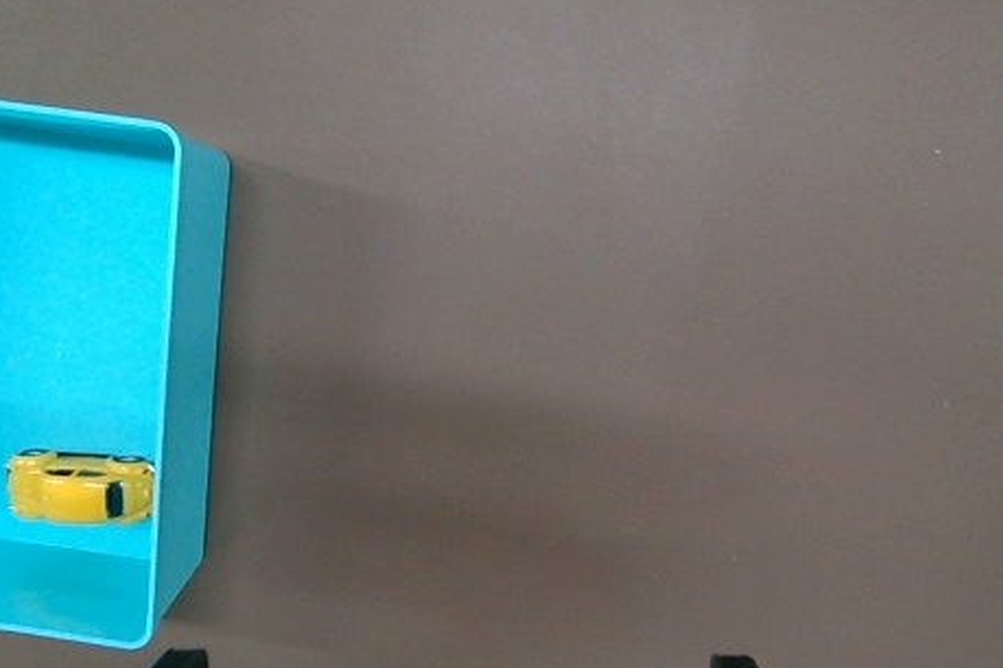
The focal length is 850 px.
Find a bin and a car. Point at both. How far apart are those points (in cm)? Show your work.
Bin: at (184, 367), depth ≈ 52.0 cm
Car: at (84, 490), depth ≈ 56.2 cm
Difference across the image ≈ 11.8 cm
Depth difference = 56.2 − 52.0 = 4.2 cm
Total distance = √(difference across the image² + depth difference²) = √(11.8² + 4.2²) = 12.5 cm
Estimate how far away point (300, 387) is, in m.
0.588
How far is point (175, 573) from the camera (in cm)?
55.3
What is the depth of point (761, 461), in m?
0.583
